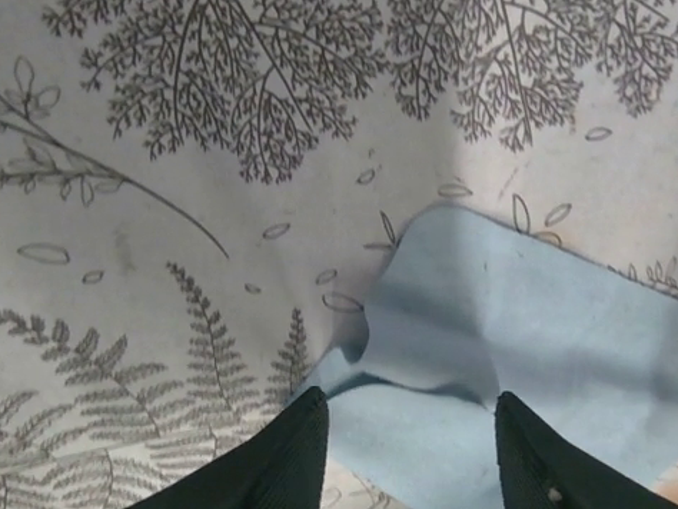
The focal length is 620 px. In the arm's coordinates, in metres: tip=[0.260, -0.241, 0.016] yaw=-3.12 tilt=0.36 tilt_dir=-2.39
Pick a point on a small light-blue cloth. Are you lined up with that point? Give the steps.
Small light-blue cloth: at (497, 316)
Going straight down, the gripper lands at: (406, 382)
Offset right in the image ~ 0.023 m
Offset up in the image ~ 0.014 m
Image right, in the arm's axes = (cos(yaw), sin(yaw)) = (cos(-3.12), sin(-3.12)) = (-1.000, -0.022)
Image up, in the arm's axes = (-sin(yaw), cos(yaw)) = (0.022, -1.000)
Move = offset right * image right + offset up * image up = 0.023 * (-1.000, -0.022) + 0.014 * (0.022, -1.000) = (-0.023, -0.015) m
Target = tip + move = (0.260, -0.241) + (-0.023, -0.015) = (0.237, -0.256) m
Length of the move = sqrt((-0.023)**2 + (-0.015)**2) = 0.027 m
Lined up (within 0.02 m)? 0.027 >= 0.02, so no
